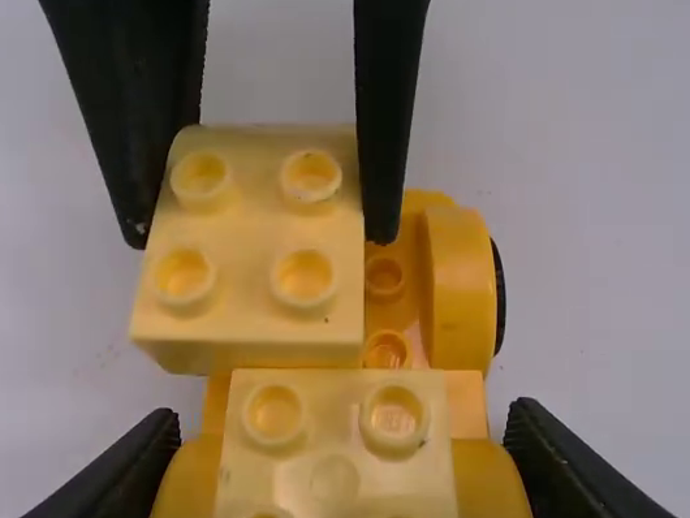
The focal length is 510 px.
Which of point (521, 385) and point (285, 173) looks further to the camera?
point (521, 385)

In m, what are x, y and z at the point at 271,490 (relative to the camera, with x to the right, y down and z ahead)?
(-0.010, 0.030, 0.066)

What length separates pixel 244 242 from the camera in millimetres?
74

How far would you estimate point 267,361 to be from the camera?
0.237 ft

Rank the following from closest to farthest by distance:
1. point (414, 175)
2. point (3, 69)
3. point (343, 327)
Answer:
1. point (343, 327)
2. point (414, 175)
3. point (3, 69)

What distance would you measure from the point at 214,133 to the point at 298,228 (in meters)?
0.024

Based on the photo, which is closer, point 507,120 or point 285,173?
point 285,173

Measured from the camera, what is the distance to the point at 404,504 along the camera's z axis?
0.065m

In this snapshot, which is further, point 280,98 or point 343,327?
point 280,98

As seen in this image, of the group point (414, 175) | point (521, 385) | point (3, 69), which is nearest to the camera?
point (521, 385)

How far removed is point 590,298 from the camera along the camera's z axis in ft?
0.415

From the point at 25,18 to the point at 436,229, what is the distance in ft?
0.615

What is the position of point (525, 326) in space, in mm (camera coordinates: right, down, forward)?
(43, 16, 123)

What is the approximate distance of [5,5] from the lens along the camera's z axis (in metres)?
0.190

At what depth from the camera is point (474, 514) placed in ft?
0.225

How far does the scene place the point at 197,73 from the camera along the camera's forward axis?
97 mm

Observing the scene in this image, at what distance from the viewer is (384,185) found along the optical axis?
74mm

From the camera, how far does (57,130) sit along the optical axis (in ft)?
0.513

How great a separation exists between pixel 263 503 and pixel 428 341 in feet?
0.129

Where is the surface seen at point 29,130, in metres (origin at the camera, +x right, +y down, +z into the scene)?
(-0.100, -0.041, 0.157)

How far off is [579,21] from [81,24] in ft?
0.575

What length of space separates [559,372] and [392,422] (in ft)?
0.207

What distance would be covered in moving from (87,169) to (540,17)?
0.162m
